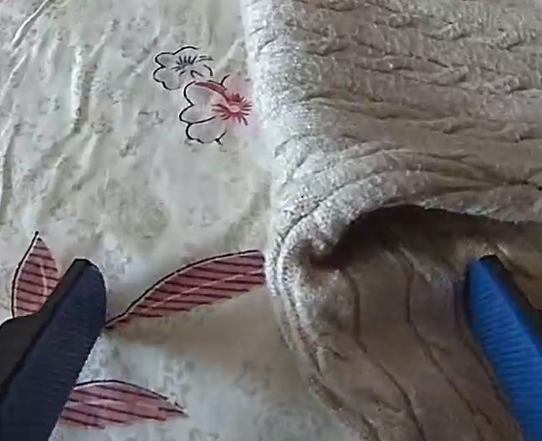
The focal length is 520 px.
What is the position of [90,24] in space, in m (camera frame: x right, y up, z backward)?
(-0.066, 0.069, -0.170)

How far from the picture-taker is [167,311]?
0.12 meters

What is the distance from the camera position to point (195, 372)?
0.12m

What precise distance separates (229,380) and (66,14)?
0.14 meters

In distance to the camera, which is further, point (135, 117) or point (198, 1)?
point (198, 1)

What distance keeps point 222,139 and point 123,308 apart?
0.187ft

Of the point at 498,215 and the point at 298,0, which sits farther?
the point at 298,0

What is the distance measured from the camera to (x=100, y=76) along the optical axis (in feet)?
0.52

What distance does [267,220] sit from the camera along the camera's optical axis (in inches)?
5.34

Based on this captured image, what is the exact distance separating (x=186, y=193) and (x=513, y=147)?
9.2cm

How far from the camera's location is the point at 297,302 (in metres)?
0.10

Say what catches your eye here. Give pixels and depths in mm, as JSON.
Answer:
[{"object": "beige sweater", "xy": [501, 85], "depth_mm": 148}]

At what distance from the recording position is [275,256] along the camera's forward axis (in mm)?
108

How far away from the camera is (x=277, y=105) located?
0.13 meters

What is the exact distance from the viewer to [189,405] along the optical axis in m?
0.11

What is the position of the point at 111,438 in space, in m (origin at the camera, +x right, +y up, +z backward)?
(-0.036, -0.051, -0.107)

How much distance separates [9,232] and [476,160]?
0.13m
